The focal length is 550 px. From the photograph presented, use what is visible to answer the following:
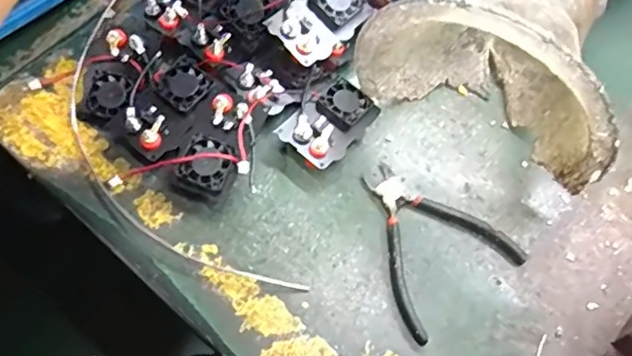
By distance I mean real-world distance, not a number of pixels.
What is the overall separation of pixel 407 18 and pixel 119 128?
0.257 meters

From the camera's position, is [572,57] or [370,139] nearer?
[572,57]

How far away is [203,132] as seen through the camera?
464 millimetres

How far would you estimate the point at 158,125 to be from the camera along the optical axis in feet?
1.537

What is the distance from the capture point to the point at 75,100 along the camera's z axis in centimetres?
49.8

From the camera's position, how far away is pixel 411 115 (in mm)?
512

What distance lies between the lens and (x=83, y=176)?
47.6 cm

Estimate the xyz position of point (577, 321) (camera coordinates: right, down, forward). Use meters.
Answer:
(0.215, 0.118, 0.445)

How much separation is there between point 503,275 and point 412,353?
0.333 feet

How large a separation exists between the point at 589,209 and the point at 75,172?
45.0cm

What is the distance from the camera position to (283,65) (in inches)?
19.99

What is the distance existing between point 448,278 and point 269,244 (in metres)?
0.153

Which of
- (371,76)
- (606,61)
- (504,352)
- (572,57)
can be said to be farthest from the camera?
(606,61)

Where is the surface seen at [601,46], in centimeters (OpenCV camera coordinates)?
(29.5, -13.5, 55.2)

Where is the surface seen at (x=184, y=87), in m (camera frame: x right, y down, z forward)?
(-0.113, -0.078, 0.480)

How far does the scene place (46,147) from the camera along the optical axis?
1.592 ft

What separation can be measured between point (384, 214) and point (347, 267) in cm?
5.7

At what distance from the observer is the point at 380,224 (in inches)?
18.58

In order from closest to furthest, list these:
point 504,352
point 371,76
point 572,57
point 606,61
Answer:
point 572,57, point 504,352, point 371,76, point 606,61

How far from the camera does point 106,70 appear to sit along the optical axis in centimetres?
49.5

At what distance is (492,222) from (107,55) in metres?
0.373

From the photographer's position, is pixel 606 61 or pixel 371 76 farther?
pixel 606 61
